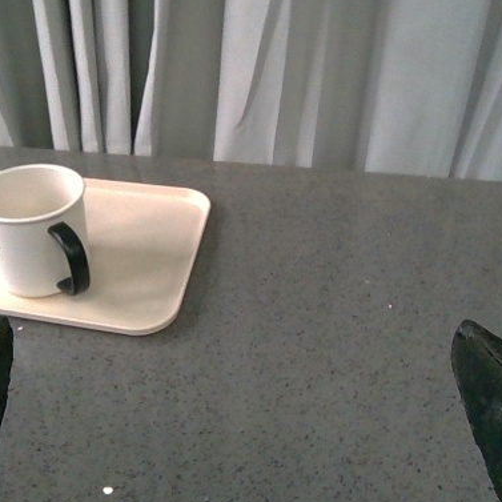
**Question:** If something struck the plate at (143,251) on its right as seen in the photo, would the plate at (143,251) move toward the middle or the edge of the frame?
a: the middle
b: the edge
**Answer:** b

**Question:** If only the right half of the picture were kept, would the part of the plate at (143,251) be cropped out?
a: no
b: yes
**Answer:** b

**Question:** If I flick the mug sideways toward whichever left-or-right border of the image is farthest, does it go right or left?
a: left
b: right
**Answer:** b

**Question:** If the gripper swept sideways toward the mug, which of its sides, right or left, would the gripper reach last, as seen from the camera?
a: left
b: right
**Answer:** a

